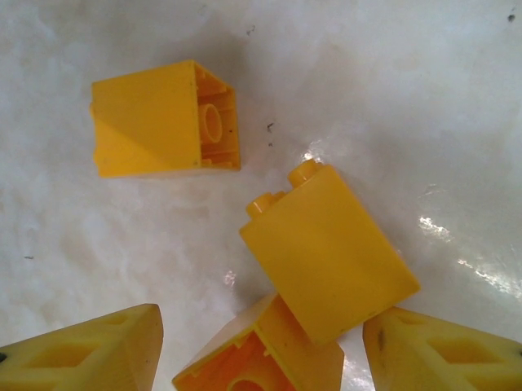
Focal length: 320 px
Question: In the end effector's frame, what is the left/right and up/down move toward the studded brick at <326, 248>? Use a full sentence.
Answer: Before approaching the studded brick at <326, 248>, the arm must first move 1.6 centimeters to the right and 2.5 centimeters up.

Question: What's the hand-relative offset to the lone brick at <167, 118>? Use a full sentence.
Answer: Using the gripper's own axes, the move from the fingertips to the lone brick at <167, 118> is 2.9 centimeters to the left, 5.2 centimeters up and 2.8 centimeters forward.

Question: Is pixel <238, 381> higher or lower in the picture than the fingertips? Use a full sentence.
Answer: In the picture, pixel <238, 381> appears lower than the fingertips.

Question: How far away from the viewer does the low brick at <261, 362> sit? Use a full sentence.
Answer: The range from the camera to the low brick at <261, 362> is 9.3 centimeters.

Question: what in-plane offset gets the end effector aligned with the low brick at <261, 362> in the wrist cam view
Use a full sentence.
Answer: Lining up the fingers on the low brick at <261, 362> means moving them 0.1 centimeters to the left and 1.1 centimeters down.

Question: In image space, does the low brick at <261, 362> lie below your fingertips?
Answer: Yes.

